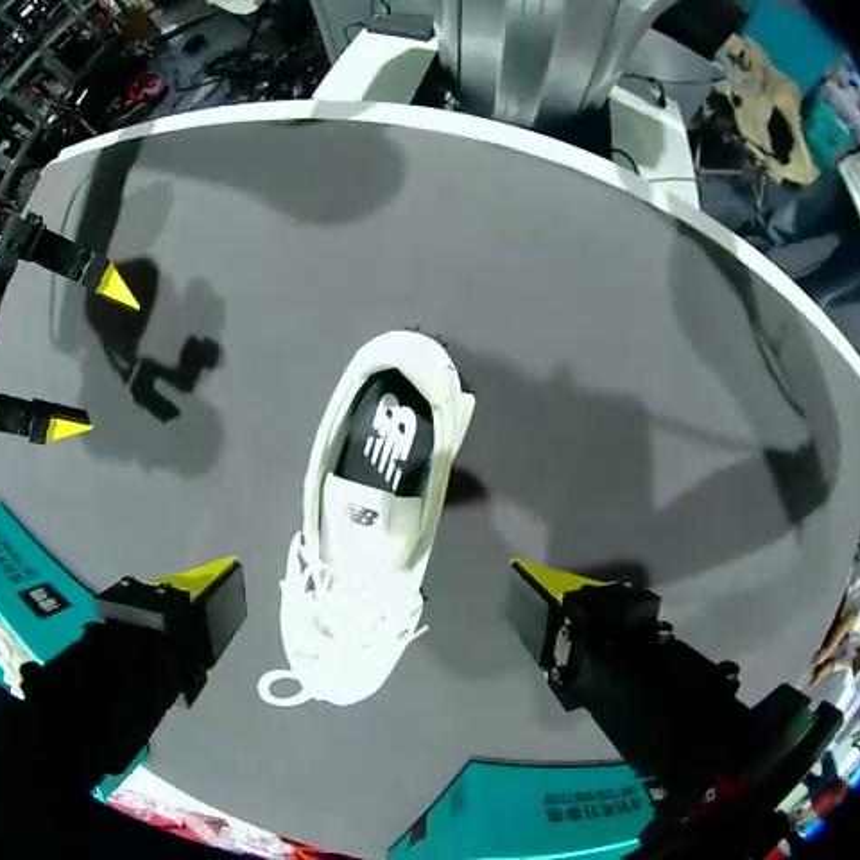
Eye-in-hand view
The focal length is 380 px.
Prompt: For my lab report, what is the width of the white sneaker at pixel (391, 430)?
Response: 2.9 inches

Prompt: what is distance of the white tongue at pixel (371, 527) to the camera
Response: 8.0 inches

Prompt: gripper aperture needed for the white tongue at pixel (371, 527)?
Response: 2.1 inches

